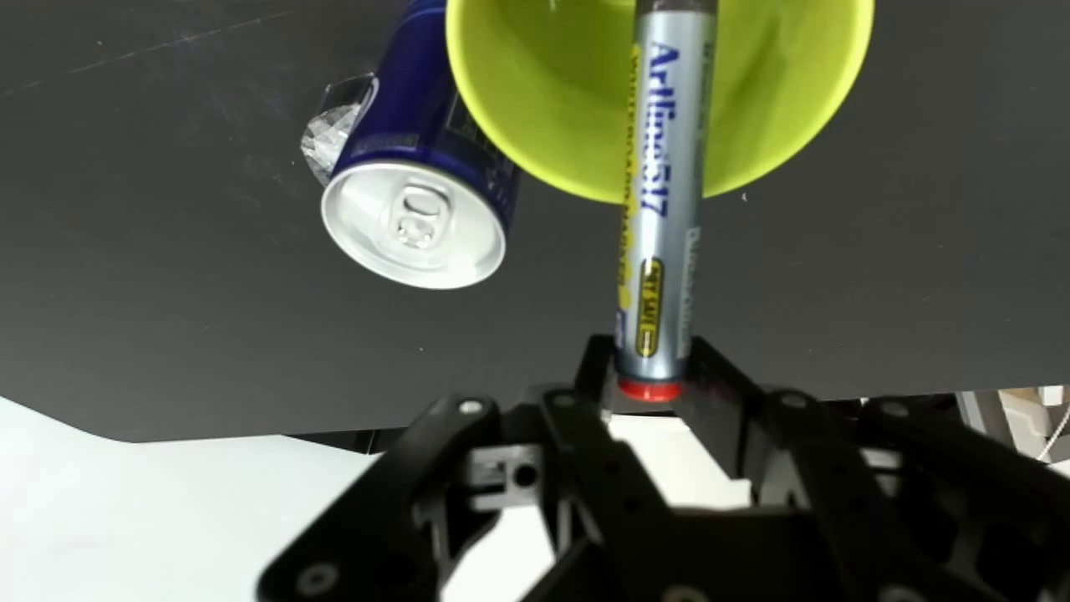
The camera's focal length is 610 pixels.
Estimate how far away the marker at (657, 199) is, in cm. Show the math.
Physical span ≈ 1.7 cm
Endpoints: (624, 197), (701, 203)
Apparent span = √((701 − 624)² + (203 − 197)²) = 77 px
Depth = focal length × physical span / apparent span = 610 × 1.7 / 77 = 13.5 cm
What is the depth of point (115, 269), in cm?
41.8
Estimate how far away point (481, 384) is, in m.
0.489
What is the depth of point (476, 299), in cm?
39.2
